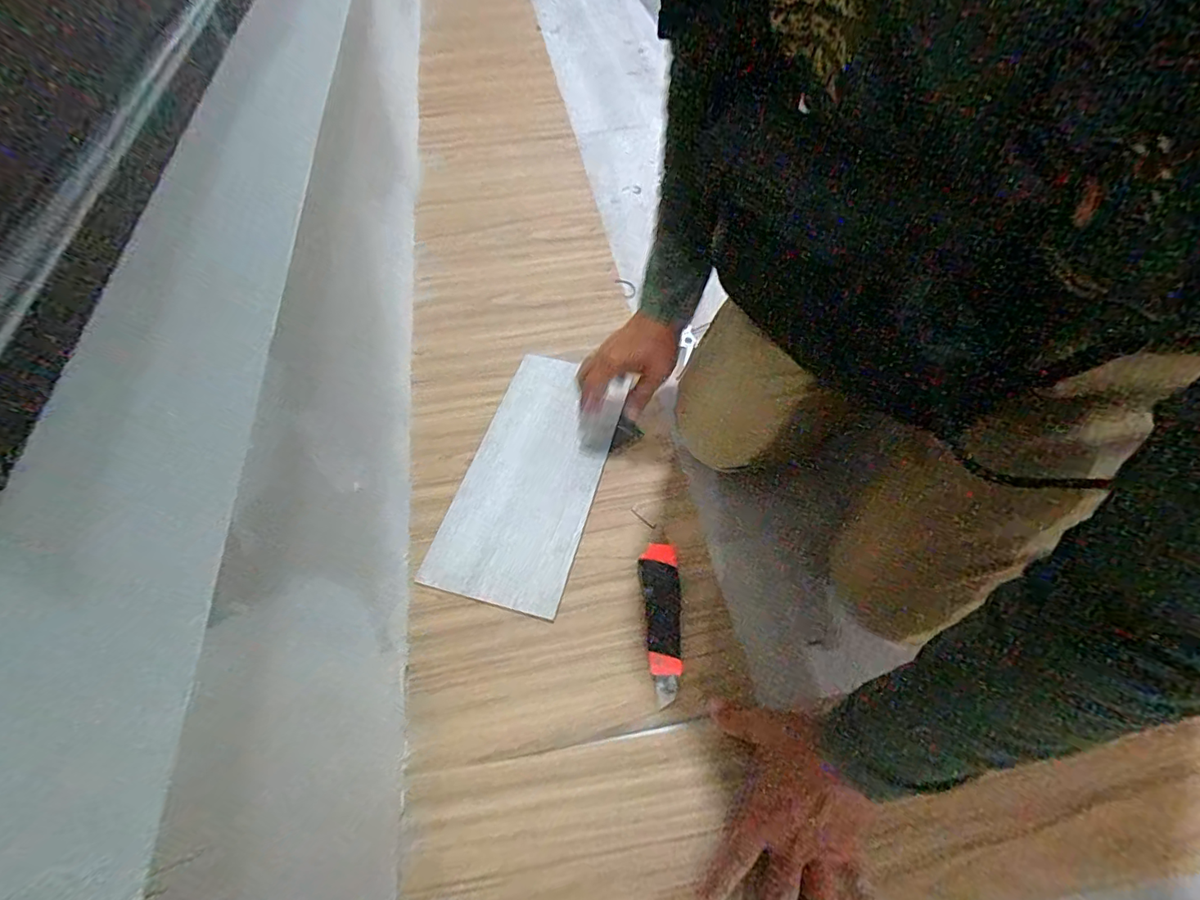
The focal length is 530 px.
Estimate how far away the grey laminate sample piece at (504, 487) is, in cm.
61.6
